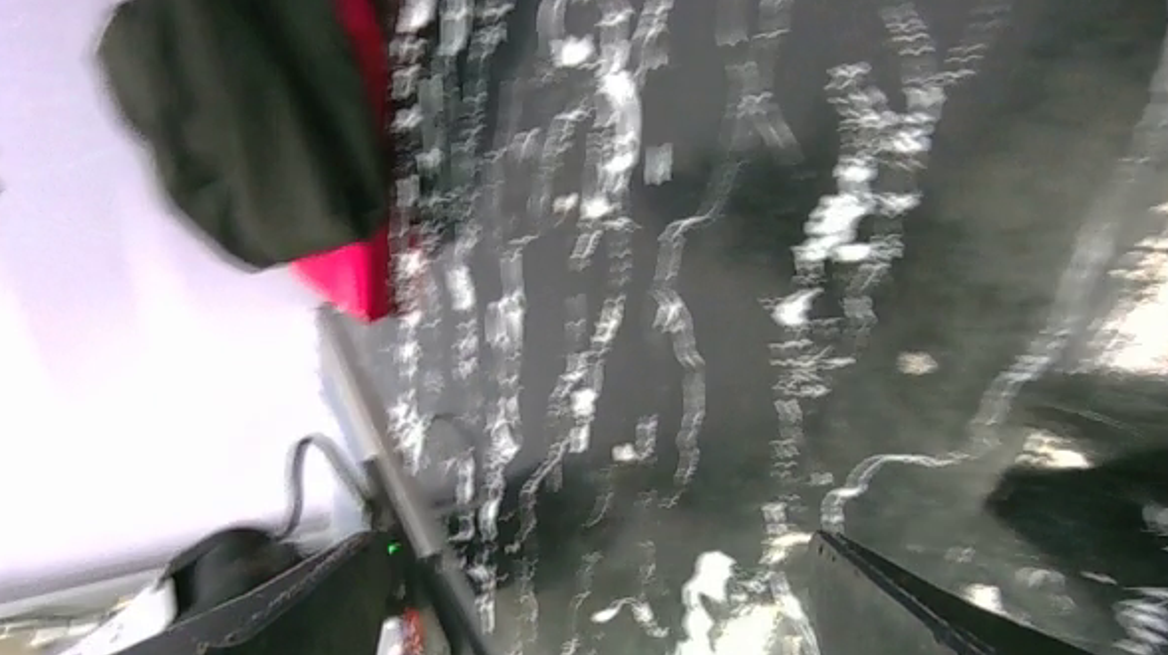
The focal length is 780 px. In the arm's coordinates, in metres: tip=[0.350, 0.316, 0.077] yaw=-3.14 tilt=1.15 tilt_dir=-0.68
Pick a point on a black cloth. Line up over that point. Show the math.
Black cloth: pixel (229, 64)
Where the gripper would land: (842, 489)
Gap right in the image ≈ -0.363 m
Gap up in the image ≈ 0.150 m
Image right, in the arm's axes = (cos(yaw), sin(yaw)) = (cos(-3.14), sin(-3.14)) = (-1.000, -0.002)
Image up, in the arm's axes = (-sin(yaw), cos(yaw)) = (0.002, -1.000)
Move = gap right × image right + gap up × image up = -0.363 × (-1.000, -0.002) + 0.150 × (0.002, -1.000) = (0.363, -0.149) m
New position = tip + move = (0.350, 0.316) + (0.363, -0.149) = (0.713, 0.167) m
Length of the move = √(0.363² + (-0.149)²) = 0.392 m
Lined up before moving (within 0.02 m)? 0.392 ≥ 0.02, so no
